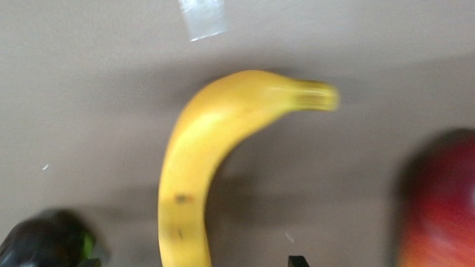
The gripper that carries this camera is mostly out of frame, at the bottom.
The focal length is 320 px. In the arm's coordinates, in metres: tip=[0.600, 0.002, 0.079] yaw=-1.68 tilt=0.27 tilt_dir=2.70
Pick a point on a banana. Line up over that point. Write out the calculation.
Banana: at (236, 105)
Going straight down, the gripper lands at: (212, 193)
Offset right in the picture ≈ 0.020 m
Offset up in the picture ≈ 0.076 m
Picture right, in the arm's axes = (cos(yaw), sin(yaw)) = (cos(-1.68), sin(-1.68)) = (-0.109, -0.994)
Picture up, in the arm's axes = (-sin(yaw), cos(yaw)) = (0.994, -0.109)
Move = offset right · picture right + offset up · picture up = 0.020 · (-0.109, -0.994) + 0.076 · (0.994, -0.109) = (0.073, -0.028) m
New position = tip + move = (0.600, 0.002) + (0.073, -0.028) = (0.673, -0.026) m
Distance to move = √(0.073² + (-0.028)²) = 0.078 m
Already lined up (within 0.02 m)? 0.078 ≥ 0.02, so no
